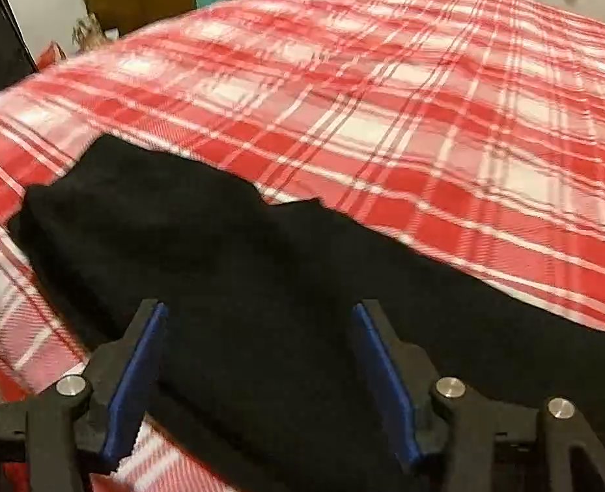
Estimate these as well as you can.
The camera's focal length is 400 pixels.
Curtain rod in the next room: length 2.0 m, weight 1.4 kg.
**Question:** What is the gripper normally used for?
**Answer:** It is used for grasping and holding objects.

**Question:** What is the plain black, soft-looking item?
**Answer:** A folded piece of black fabric

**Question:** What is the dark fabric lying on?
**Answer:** It is lying on a red and white plaid cloth.

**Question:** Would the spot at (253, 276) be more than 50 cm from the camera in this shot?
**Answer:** no

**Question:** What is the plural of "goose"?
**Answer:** The plural of "goose" is "geese".

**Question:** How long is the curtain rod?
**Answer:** The curtain rod is 2.0 m long.

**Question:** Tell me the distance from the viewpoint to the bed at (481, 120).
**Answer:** 38.0 cm

